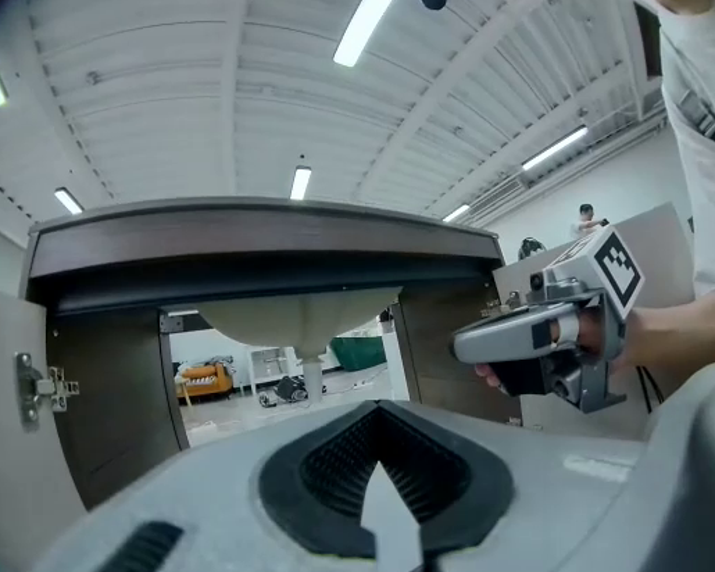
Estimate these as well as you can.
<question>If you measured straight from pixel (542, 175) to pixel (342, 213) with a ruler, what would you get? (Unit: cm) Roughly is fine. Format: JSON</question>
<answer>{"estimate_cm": 531}</answer>
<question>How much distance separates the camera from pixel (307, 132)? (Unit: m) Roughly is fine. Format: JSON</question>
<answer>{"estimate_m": 2.15}</answer>
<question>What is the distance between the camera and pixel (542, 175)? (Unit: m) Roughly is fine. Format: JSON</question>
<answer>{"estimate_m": 3.19}</answer>
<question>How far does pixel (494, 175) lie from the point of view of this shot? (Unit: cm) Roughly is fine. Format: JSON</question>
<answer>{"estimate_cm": 325}</answer>
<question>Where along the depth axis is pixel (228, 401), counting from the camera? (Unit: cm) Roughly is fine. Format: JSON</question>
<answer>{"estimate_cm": 243}</answer>
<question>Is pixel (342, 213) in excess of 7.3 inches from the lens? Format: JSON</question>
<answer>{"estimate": true}</answer>
